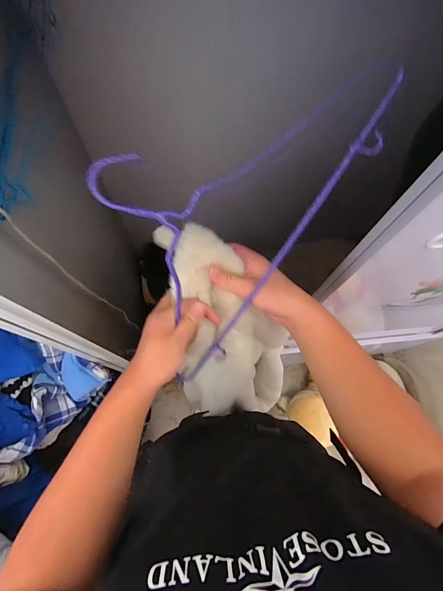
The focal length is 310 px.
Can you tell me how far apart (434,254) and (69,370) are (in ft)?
4.849

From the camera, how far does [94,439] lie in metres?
0.368

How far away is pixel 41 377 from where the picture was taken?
0.743 meters

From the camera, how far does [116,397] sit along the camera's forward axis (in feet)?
1.268

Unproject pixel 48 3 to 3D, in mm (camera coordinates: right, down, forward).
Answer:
(-266, -449, 473)

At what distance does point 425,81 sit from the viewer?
56.0cm

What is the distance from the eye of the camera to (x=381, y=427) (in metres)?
0.362

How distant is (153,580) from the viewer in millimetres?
215

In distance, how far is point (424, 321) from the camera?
1.187 m

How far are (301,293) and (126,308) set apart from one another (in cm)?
48.6

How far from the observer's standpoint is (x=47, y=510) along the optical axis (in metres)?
0.329

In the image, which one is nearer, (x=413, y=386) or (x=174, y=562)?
(x=174, y=562)

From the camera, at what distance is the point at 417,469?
1.090ft

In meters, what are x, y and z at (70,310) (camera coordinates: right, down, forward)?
(-0.301, 0.030, 0.612)

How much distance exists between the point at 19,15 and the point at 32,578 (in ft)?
2.305

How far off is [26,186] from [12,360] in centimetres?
42.1

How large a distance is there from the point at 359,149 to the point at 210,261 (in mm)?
208

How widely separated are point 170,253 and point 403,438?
0.336 meters

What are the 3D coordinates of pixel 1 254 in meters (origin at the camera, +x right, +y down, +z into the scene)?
(-0.315, -0.059, 0.441)

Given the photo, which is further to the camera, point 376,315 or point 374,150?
point 376,315

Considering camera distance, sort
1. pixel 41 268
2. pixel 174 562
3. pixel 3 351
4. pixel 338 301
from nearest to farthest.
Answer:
pixel 174 562 → pixel 41 268 → pixel 3 351 → pixel 338 301

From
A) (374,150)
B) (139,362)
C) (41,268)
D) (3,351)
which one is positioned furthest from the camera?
(3,351)

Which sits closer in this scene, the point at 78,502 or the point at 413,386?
the point at 78,502
